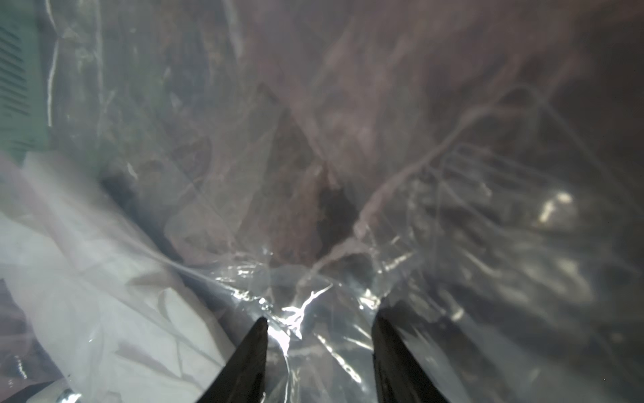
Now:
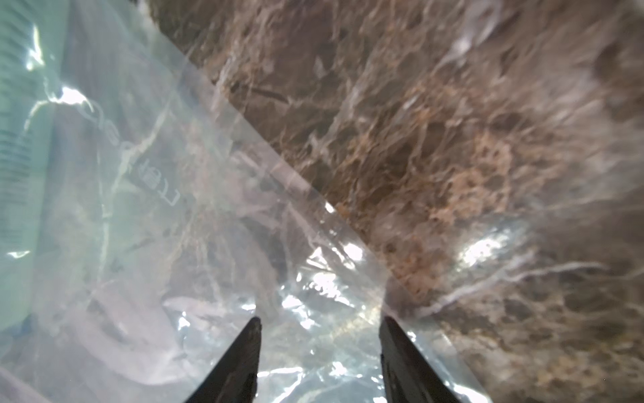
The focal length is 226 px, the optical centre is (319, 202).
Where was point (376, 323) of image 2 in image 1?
moved
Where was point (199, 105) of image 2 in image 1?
out of view
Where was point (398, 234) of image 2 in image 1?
moved
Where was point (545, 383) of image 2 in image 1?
out of view
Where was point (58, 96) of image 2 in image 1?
out of view
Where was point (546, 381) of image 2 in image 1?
out of view
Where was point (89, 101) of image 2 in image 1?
out of view
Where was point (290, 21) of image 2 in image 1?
out of view
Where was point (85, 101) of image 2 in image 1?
out of view
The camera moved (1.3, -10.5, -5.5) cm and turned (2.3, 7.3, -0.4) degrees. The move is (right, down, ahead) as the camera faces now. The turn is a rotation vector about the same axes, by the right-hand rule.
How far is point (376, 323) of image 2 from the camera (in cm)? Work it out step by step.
Match in image 1: it moved, so can't triangulate
Estimated depth ≈ 10.4 cm
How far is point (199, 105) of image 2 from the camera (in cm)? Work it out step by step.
Match in image 1: out of view, so can't triangulate
Estimated depth ≈ 9.9 cm
